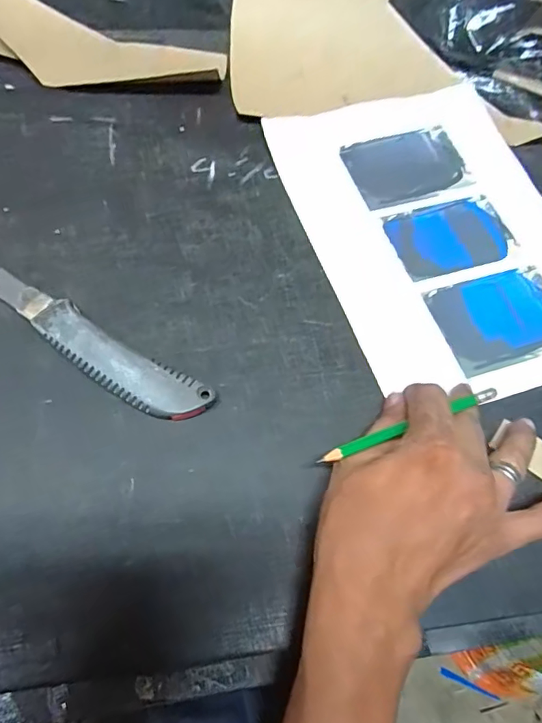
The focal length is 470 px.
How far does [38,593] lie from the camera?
0.242 meters

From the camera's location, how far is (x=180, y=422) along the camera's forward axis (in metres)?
0.308

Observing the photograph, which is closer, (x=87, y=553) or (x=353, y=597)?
(x=353, y=597)

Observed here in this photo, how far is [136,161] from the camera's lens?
0.430 m

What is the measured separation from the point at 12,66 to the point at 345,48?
0.324 metres

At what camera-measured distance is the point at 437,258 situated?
408 mm

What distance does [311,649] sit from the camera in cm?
21.5

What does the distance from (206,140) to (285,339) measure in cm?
21.4

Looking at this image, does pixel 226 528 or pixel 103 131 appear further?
pixel 103 131

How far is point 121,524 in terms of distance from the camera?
0.269 m

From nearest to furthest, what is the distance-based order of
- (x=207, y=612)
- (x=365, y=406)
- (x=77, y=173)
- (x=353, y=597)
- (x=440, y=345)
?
(x=353, y=597) < (x=207, y=612) < (x=365, y=406) < (x=440, y=345) < (x=77, y=173)

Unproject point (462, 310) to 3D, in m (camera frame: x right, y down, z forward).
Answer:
(0.143, -0.033, 0.381)

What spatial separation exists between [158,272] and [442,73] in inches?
13.96

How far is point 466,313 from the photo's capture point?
14.93 inches

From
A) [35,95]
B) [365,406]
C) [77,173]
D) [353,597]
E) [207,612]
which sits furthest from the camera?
[35,95]

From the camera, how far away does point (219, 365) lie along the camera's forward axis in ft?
1.094

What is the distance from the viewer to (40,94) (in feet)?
1.537

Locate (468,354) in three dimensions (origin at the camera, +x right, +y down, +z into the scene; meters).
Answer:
(0.142, 0.000, 0.362)

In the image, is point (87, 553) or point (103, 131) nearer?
point (87, 553)

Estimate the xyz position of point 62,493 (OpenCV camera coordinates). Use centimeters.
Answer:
(-12.8, 8.3, 27.3)

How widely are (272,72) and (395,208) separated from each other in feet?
0.656

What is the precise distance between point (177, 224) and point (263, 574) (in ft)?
0.902

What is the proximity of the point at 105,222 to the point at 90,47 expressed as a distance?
9.80 inches
